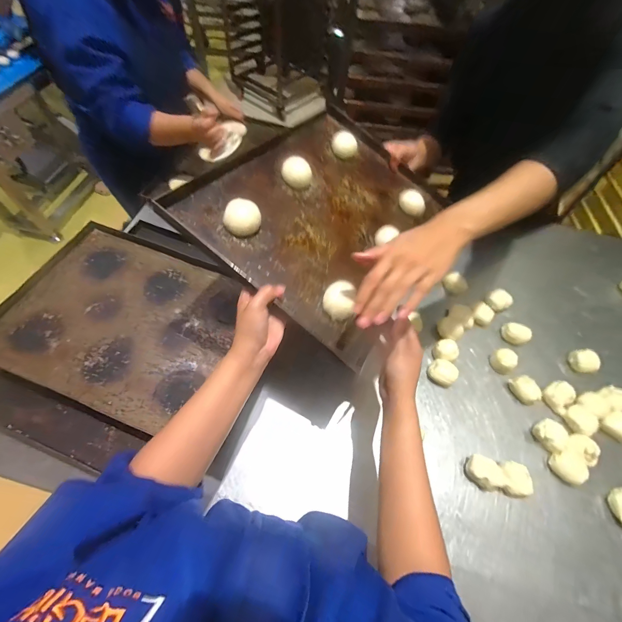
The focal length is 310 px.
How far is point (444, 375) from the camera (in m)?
0.677
